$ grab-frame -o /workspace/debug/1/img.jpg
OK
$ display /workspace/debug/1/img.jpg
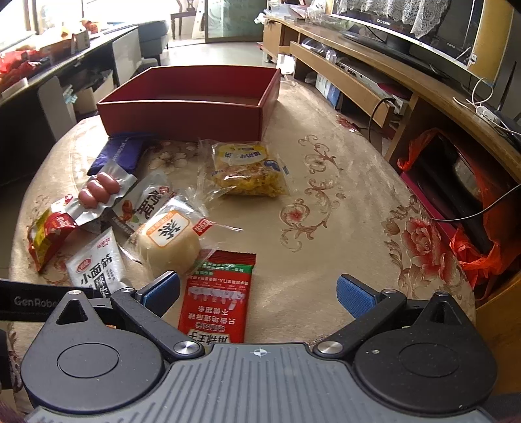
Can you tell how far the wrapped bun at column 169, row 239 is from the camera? Roughly 19.0 cm from the viewpoint.
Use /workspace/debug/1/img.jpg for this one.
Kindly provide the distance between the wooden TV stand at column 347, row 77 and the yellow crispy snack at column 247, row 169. Close to 47.0 cm.
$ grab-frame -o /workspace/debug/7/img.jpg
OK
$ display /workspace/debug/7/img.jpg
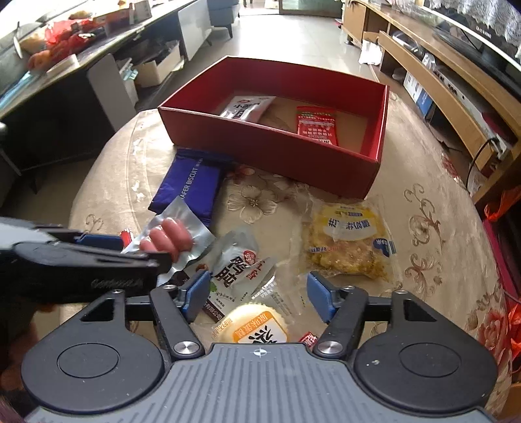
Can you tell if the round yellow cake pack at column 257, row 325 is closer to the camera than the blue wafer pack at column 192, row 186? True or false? true
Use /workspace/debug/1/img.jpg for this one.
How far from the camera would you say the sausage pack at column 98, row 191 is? 23.3 cm or so.
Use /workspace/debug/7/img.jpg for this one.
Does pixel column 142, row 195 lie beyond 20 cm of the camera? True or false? true
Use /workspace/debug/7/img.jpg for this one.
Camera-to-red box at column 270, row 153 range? Somewhere near 26.3 cm.
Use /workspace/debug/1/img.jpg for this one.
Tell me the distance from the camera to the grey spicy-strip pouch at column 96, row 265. Maybe 19.3 cm.
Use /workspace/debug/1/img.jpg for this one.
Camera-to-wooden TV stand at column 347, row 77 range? Roughly 52.5 cm from the viewpoint.
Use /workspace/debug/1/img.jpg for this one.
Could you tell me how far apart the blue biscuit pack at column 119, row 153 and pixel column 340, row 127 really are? 35.3 cm
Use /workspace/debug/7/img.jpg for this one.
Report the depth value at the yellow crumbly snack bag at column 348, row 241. It's 21.2 cm away.
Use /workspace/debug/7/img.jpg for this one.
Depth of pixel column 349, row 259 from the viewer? Pixel column 349, row 259 sits about 20.6 cm away.
